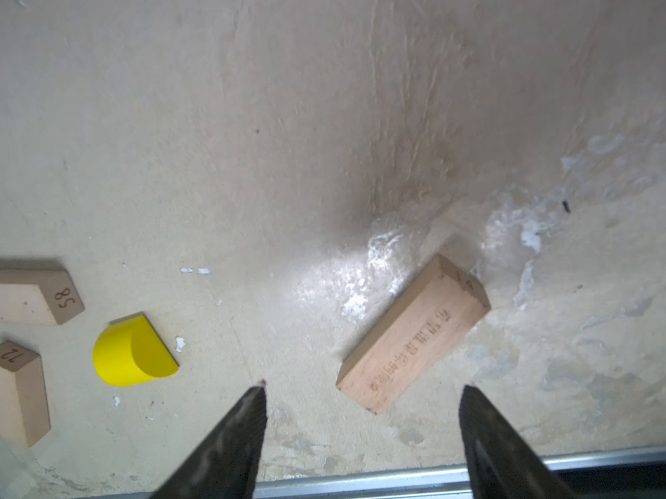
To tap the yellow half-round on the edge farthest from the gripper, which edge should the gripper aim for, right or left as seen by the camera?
Left.
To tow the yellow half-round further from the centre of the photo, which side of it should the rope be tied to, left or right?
Left.
